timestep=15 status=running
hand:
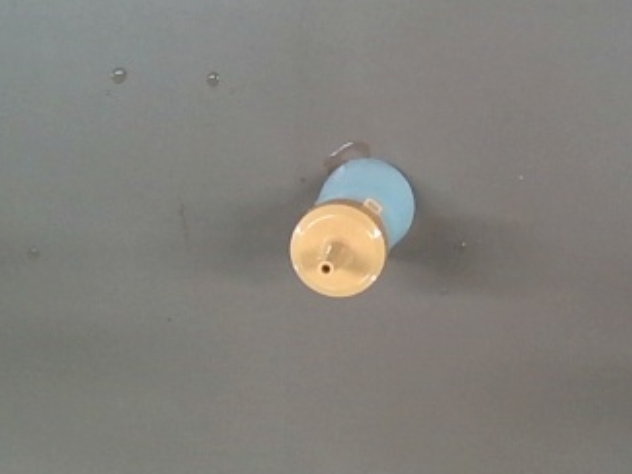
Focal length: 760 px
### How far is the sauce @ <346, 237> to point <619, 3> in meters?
The distance is about 0.28 m.

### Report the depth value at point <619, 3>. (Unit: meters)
Approximately 0.51 m.

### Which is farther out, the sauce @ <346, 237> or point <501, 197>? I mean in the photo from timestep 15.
I think point <501, 197>.

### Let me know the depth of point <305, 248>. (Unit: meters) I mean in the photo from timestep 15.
Maybe 0.42 m.

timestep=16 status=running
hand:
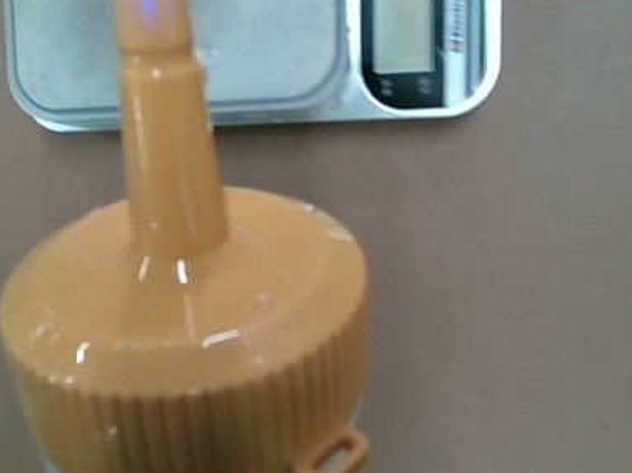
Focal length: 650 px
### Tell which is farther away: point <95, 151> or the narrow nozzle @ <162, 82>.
Point <95, 151> sits farther back.

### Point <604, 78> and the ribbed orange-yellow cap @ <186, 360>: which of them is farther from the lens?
That would be point <604, 78>.

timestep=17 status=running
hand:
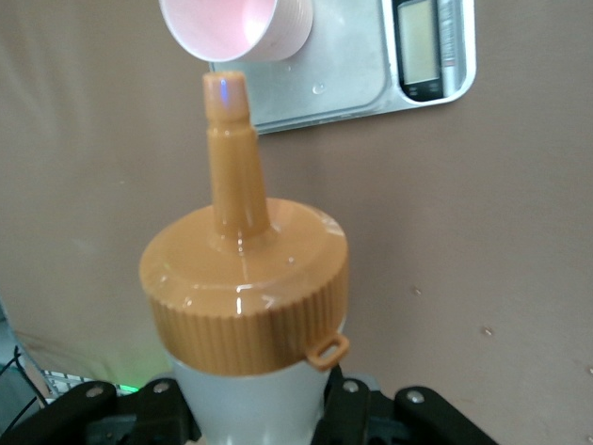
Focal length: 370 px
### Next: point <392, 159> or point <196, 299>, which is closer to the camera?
Going with point <196, 299>.

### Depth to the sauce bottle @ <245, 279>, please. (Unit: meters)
Its depth is about 0.08 m.

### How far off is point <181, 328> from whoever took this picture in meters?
Maybe 0.08 m.

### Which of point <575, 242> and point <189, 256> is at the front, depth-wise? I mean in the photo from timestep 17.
Going with point <189, 256>.

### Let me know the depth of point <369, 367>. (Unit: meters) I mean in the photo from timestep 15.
0.60 m from the camera.

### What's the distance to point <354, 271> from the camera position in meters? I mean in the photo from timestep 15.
Roughly 0.42 m.

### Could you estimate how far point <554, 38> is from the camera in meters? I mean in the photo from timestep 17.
Roughly 0.25 m.

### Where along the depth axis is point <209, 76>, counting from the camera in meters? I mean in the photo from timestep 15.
Roughly 0.57 m.

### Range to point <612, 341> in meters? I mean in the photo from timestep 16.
Estimated at 0.26 m.

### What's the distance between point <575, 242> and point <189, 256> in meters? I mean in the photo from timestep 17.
It's about 0.31 m.

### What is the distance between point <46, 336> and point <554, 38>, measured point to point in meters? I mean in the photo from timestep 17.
About 0.73 m.

